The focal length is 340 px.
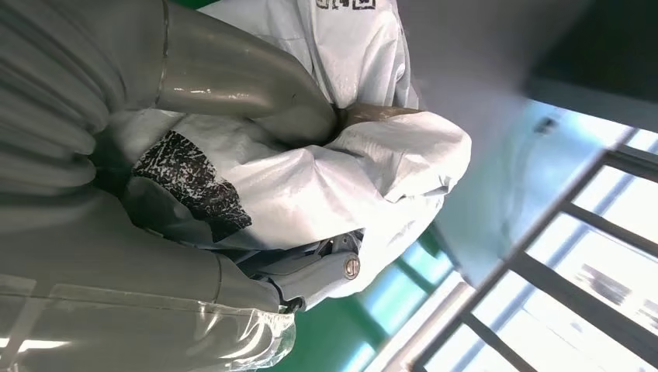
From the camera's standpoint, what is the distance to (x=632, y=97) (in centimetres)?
28.8

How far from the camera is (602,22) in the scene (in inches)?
12.91

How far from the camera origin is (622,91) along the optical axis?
11.50 inches

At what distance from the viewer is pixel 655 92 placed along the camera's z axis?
27.6cm

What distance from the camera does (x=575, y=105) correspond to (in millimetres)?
348

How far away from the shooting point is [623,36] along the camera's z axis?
31.1cm

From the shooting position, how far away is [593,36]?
1.071 ft

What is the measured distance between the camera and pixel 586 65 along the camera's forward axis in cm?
31.9
